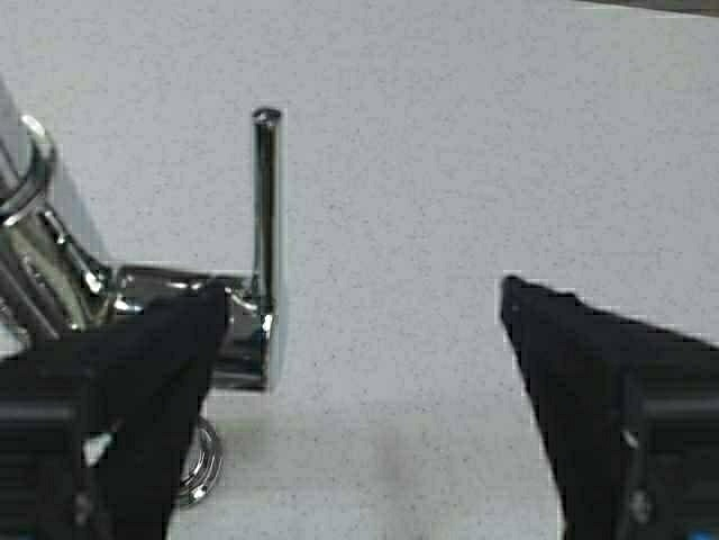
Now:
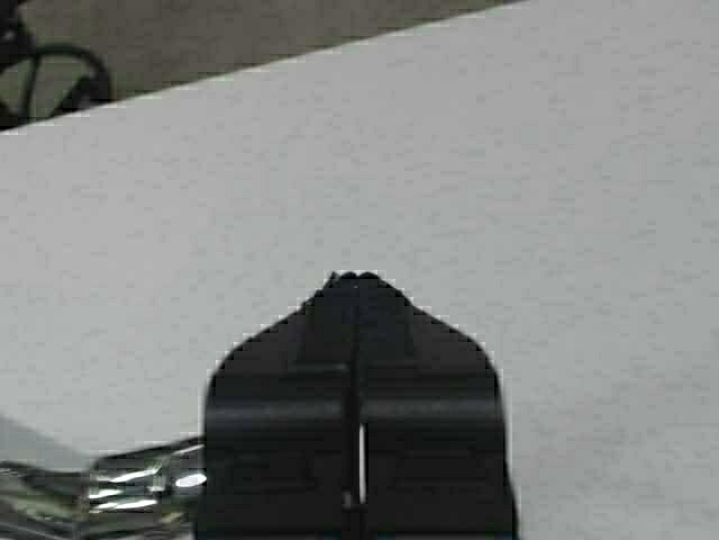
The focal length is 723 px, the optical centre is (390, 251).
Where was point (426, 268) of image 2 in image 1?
[413, 216]
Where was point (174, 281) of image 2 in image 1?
[147, 146]
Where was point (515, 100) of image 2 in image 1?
[541, 90]
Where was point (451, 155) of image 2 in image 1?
[465, 120]
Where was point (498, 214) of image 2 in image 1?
[497, 189]
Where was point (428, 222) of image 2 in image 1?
[426, 174]
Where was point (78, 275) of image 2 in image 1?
[41, 106]
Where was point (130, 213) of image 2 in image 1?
[117, 65]
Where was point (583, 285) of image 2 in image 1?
[562, 280]
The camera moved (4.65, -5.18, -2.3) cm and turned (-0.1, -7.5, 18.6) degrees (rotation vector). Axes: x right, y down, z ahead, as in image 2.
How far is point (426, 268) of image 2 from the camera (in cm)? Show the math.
Match in image 1: (413, 216)
Lens distortion: small
Without the rotation = (413, 216) rotated by (0.1, 7.5, -18.6) degrees = (494, 193)
Parallax in y = 193 − 268 = -75 px
Pixels from centre = 193 − 251 = -58 px
Depth = (focal length × move down − pixels from centre × move ahead) / parallax = (723 × (-5.18) − (-58) × (-2.3)) / (-75) = (-3745.14 − 133.4) / (-75) = -3878.54 / (-75) = 51.7 cm
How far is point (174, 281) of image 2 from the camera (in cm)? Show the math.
Match in image 1: (147, 146)
Lens distortion: small
Without the rotation = (147, 146) rotated by (0.1, 7.5, -18.6) degrees = (227, 214)
Parallax in y = 214 − 281 = -67 px
Pixels from centre = 214 − 251 = -37 px
Depth = (focal length × move down − pixels from centre × move ahead) / parallax = (723 × (-5.18) − (-37) × (-2.3)) / (-67) = (-3745.14 − 85.1) / (-67) = -3830.24 / (-67) = 57.2 cm
